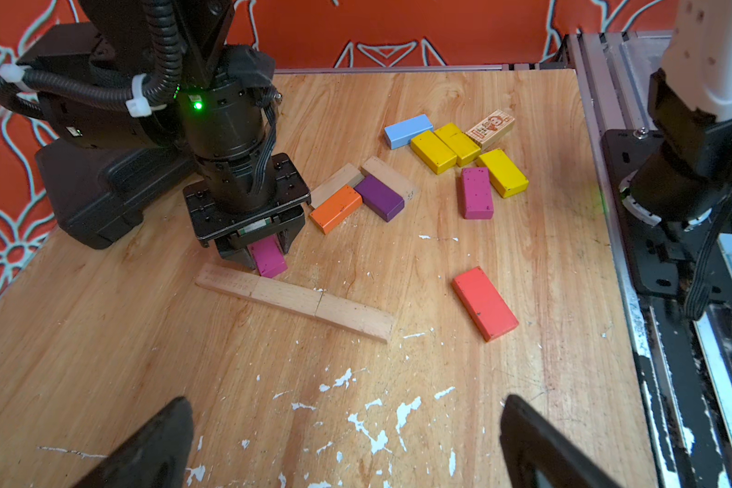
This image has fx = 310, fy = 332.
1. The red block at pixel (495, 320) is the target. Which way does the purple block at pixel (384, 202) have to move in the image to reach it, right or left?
Right.
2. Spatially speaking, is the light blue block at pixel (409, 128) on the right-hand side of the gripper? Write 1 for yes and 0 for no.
1
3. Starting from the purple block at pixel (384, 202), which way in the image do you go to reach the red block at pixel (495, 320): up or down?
Down.
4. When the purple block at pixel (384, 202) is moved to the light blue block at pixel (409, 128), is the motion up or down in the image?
Up.
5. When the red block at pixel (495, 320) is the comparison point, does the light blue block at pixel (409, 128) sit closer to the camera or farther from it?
Farther.
